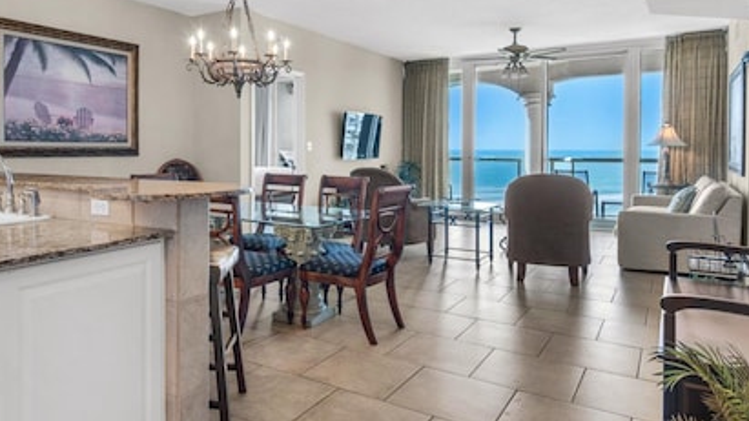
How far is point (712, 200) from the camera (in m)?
4.789
